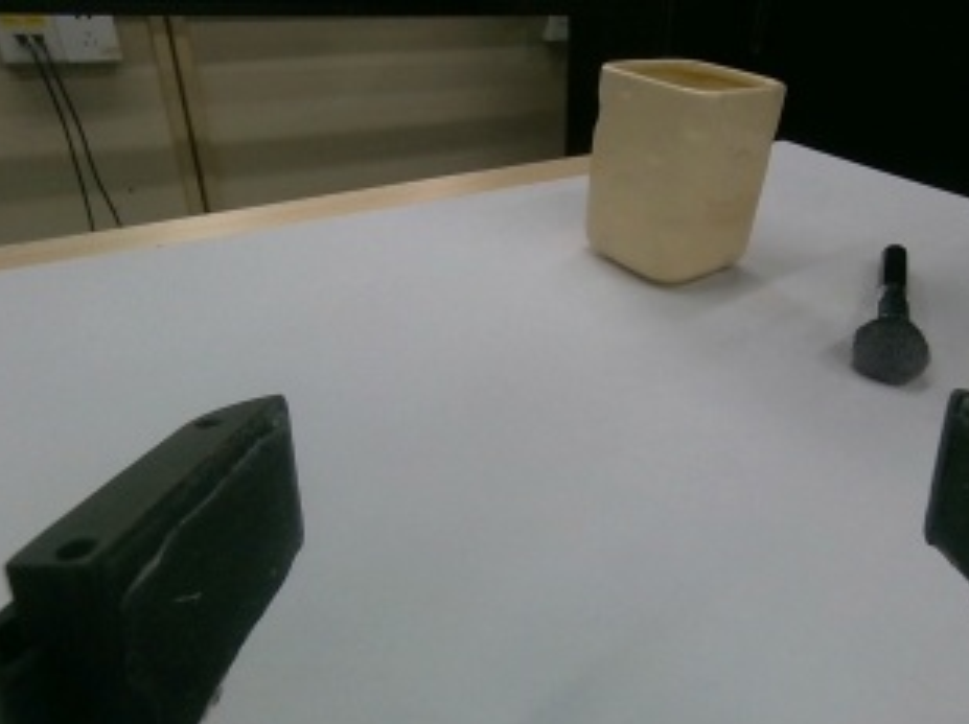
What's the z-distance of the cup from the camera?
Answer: 34.9 cm
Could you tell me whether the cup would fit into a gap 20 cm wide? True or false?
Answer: true
